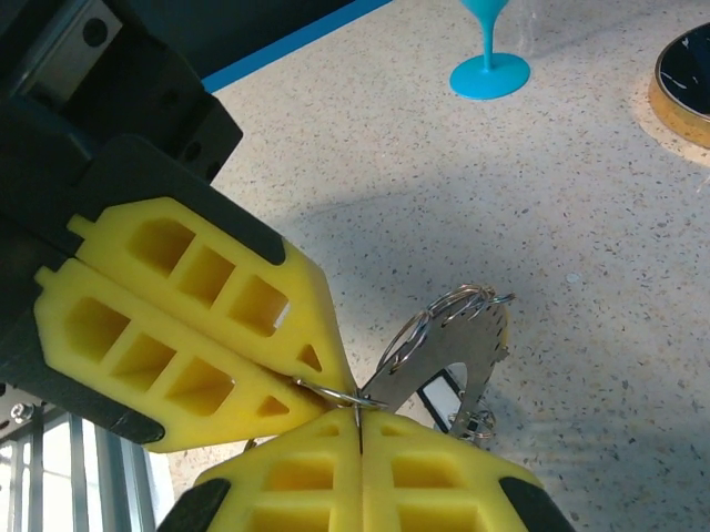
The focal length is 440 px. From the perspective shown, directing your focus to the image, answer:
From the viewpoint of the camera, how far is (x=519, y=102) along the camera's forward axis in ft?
1.274

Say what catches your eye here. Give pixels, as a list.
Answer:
- flat grey metal keyring (465, 338)

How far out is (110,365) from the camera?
0.083 meters

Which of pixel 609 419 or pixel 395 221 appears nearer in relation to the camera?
pixel 609 419

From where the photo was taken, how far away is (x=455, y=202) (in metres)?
0.339

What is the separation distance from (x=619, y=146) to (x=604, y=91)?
0.235ft

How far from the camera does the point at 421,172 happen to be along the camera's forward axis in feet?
1.207

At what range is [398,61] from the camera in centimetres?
48.0

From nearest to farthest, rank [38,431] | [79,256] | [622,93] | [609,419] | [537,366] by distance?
[79,256] → [609,419] → [537,366] → [38,431] → [622,93]

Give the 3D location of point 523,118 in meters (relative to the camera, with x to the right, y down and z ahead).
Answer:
(0.145, -0.133, 0.375)

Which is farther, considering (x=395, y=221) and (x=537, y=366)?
(x=395, y=221)

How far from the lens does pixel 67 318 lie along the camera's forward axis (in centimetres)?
8.2

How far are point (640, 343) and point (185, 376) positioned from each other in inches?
9.85

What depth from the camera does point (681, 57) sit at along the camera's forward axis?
338mm

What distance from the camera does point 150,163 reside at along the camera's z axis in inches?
3.34

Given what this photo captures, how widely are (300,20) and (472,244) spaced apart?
0.477 m

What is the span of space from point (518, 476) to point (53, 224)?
3.65 inches

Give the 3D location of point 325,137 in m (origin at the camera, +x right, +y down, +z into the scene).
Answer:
(-0.031, -0.131, 0.430)
